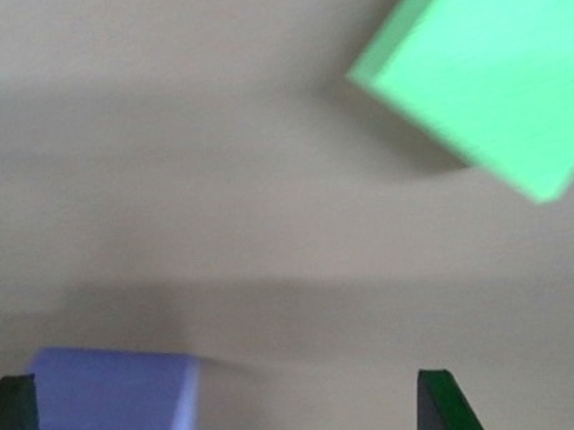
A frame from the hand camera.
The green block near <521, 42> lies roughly 12.0 cm from the fingertips.
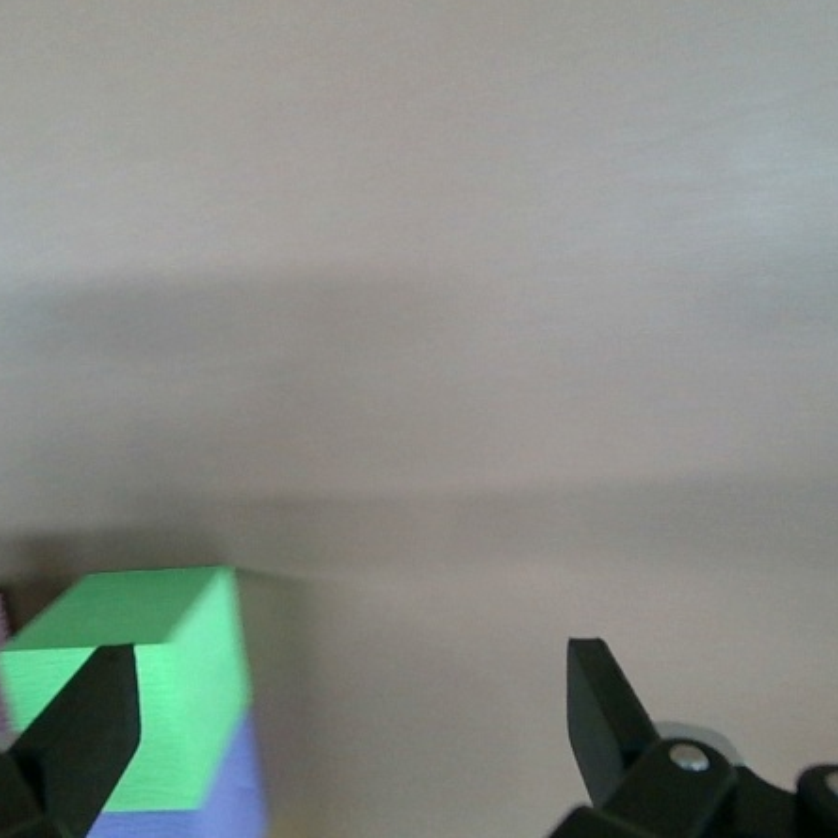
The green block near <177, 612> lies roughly 11.5 cm from the fingertips.
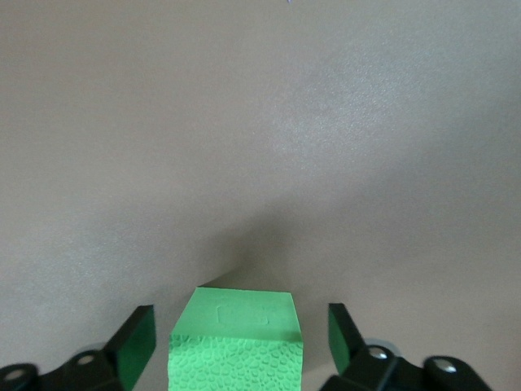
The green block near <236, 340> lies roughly 2.7 cm from the fingertips.
